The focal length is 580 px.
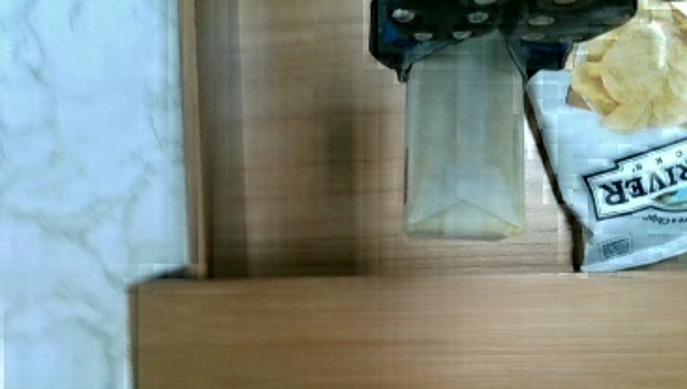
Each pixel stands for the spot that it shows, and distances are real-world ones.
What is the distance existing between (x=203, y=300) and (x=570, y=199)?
20.8cm

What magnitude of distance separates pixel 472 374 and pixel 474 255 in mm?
104

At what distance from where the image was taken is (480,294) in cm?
25.1

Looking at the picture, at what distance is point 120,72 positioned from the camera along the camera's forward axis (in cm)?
39.1

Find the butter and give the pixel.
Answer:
(463, 141)

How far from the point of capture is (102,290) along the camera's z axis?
39.5cm

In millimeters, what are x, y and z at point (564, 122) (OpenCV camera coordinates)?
(122, -40, 317)

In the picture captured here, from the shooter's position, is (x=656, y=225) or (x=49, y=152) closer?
(x=656, y=225)

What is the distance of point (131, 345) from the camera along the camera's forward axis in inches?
10.37

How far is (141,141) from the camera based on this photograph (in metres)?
0.39

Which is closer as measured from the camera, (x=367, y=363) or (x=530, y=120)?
(x=367, y=363)

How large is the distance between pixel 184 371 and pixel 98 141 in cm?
19.9

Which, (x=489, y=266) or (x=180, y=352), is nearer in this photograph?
(x=180, y=352)

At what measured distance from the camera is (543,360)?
9.80 inches

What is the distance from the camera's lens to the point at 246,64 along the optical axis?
0.35m

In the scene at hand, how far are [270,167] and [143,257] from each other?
0.11 metres

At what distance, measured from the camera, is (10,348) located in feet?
1.31

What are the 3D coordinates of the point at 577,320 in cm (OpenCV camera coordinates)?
(10.0, 5.4, 24.7)
